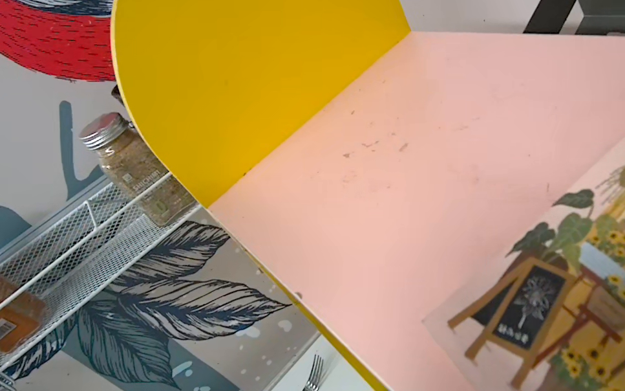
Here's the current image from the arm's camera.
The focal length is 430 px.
> How far into the scene is pixel (171,366), counting from the camera?
[A] 129.7cm
[B] 71.8cm
B
> hey which is further back, pixel (579,331) or pixel (525,211)
[A] pixel (525,211)
[B] pixel (579,331)
A
> Estimate the distance from the camera to pixel (552,134).
[A] 17.6cm
[B] 9.5cm
A
> distance from camera to pixel (53,358)?
[A] 266.5cm
[B] 540.3cm
[C] 131.5cm
[D] 64.9cm
D
> Estimate depth: pixel (17,39).
[A] 93.7cm
[B] 160.2cm
[C] 54.8cm
[D] 273.8cm
C
> Camera-to-pixel (315,307) range?
[A] 38.0cm
[B] 77.1cm
[C] 18.7cm
C
